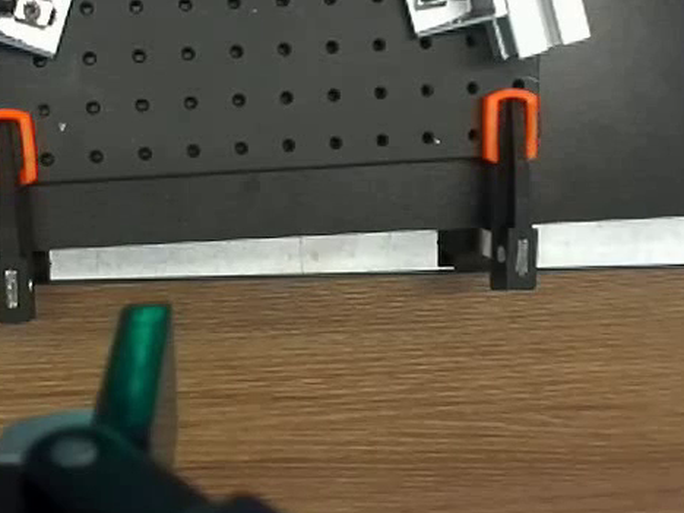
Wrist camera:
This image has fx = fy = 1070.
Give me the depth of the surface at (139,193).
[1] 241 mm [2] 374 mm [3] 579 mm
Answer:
3
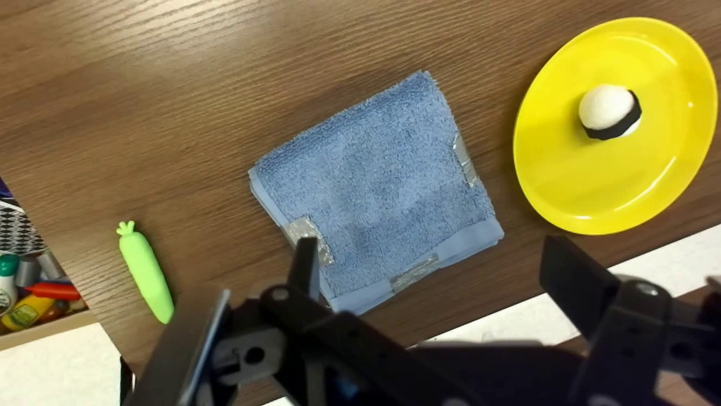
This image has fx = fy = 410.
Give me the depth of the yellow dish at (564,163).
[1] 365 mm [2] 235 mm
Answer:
1
